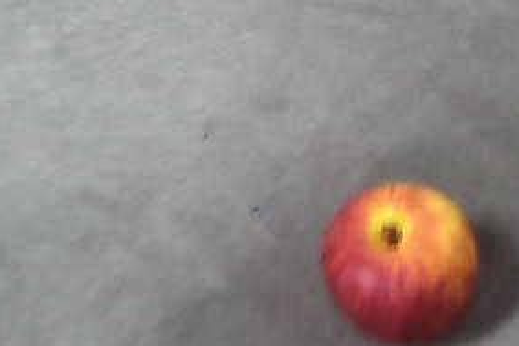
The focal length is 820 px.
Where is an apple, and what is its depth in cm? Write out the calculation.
Position in the image: (397, 262)
Endpoints: (400, 182), (400, 345)
Apparent span = 345 - 182 = 163 px
Actual span ~ 7.6 cm
Depth = focal length * actual span / apparent span = 820 * 7.6 / 163 = 38.2 cm
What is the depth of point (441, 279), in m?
0.362
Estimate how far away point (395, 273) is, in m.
0.363
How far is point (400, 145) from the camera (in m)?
0.469
